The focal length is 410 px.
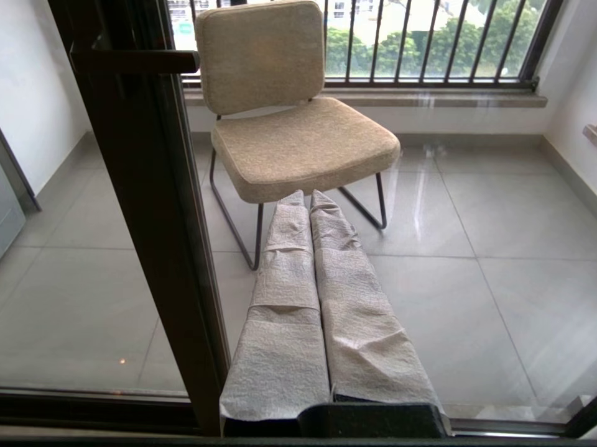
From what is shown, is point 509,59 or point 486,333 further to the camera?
point 509,59

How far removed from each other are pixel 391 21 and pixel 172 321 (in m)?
1.608

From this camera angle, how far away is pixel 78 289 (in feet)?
4.479

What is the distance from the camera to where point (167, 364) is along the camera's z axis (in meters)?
1.177

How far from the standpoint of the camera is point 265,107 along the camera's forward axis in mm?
1584

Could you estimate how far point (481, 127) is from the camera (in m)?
1.989

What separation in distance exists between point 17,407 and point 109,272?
0.515m

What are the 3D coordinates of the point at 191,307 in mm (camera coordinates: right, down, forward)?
(-170, 135, 636)

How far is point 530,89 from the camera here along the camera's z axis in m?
1.960

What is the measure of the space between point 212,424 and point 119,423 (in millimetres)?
306

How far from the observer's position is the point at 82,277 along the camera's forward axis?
1.401 meters

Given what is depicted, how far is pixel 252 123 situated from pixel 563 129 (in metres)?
1.416

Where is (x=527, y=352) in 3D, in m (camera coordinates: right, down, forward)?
(0.681, 0.386, 1.238)

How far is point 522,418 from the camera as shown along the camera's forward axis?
1.059 metres

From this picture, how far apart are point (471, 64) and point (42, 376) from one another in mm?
2069

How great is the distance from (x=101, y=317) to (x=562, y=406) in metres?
1.376

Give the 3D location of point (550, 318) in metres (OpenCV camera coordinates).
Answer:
(0.796, 0.305, 1.324)

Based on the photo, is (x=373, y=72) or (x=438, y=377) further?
(x=373, y=72)

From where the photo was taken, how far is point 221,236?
61.58 inches

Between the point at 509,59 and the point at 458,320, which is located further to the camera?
the point at 509,59

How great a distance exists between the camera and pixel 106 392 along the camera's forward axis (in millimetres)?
1106
